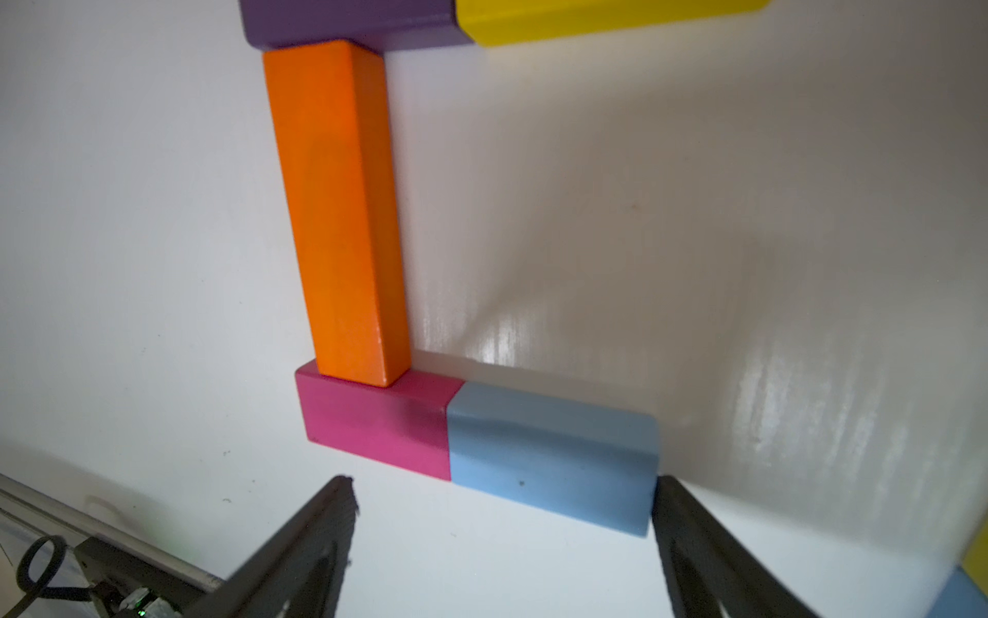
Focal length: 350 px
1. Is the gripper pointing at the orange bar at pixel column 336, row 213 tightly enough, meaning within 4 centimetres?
no
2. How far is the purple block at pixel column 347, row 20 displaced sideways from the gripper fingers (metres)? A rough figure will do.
0.04 metres to the left
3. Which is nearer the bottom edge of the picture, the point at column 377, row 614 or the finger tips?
the point at column 377, row 614
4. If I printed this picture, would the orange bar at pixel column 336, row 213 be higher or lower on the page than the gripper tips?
higher
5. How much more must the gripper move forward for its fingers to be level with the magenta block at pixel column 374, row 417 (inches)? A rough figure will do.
approx. 1 inch
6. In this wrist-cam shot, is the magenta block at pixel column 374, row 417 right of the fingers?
no
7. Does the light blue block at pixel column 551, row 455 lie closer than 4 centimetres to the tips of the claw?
yes
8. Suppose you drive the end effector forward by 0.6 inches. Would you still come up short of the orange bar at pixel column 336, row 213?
yes
